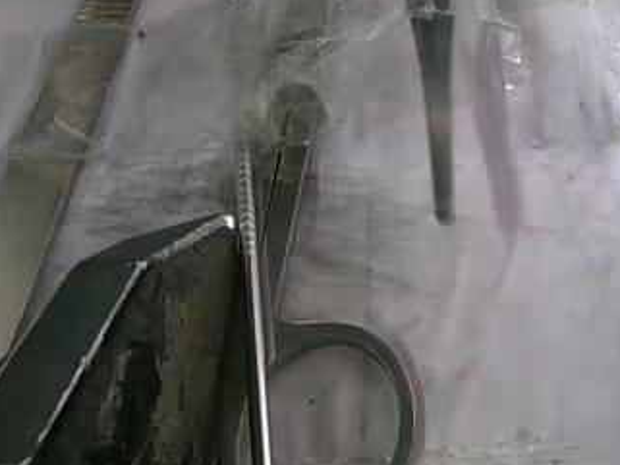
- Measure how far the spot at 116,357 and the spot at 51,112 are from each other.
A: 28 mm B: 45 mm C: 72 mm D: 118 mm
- C
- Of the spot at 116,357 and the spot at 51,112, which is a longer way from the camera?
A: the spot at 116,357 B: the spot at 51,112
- B
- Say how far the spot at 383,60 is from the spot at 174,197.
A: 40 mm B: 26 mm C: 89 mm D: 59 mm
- A
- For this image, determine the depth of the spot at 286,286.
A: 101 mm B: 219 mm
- A
